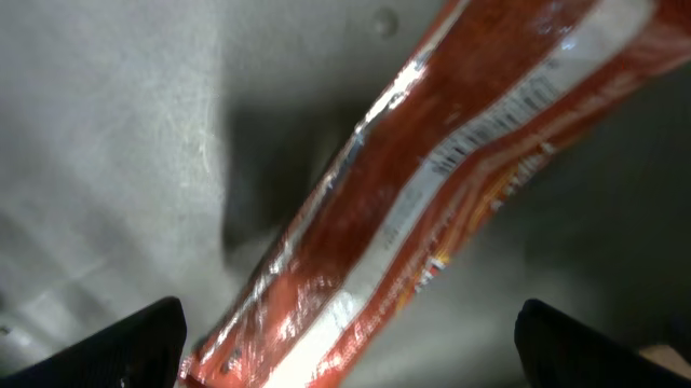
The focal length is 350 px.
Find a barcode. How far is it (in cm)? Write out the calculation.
Position in the image: (533, 95)
Edge pixels: (433, 170), (550, 82)
Apparent size = sqrt((550 - 433)**2 + (170 - 82)**2) = 146 px
Physical size ~ 3.7 cm
Distance = focal length * physical size / apparent size = 350 * 3.7 / 146 = 8.9 cm
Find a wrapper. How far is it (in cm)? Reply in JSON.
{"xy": [522, 68], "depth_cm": 8.8}
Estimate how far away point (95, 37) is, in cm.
9.2
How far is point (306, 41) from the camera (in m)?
0.09
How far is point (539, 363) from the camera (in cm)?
8.4
